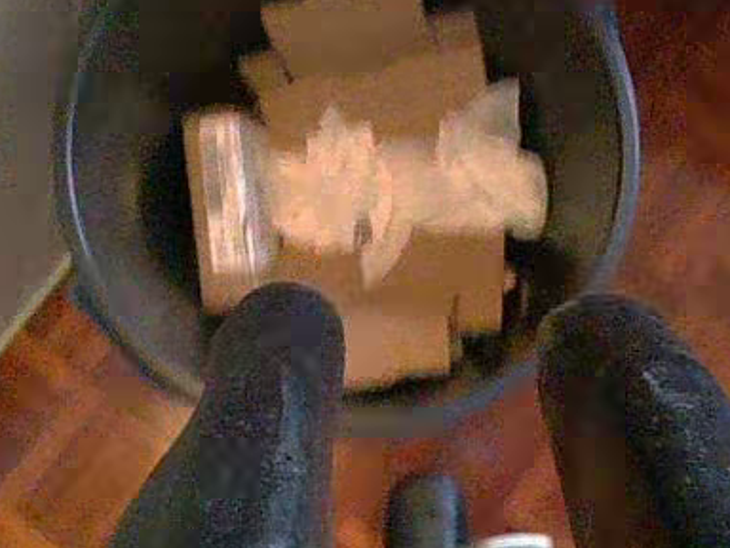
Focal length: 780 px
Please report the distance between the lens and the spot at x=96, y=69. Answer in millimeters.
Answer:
It's 416 millimeters away.
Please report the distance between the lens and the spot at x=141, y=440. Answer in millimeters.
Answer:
It's 661 millimeters away.
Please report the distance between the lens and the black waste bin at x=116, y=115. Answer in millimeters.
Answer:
It's 447 millimeters away.
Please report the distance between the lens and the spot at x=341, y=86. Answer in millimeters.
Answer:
It's 531 millimeters away.
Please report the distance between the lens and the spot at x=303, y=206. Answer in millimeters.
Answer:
It's 539 millimeters away.
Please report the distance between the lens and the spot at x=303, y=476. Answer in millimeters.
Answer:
It's 66 millimeters away.
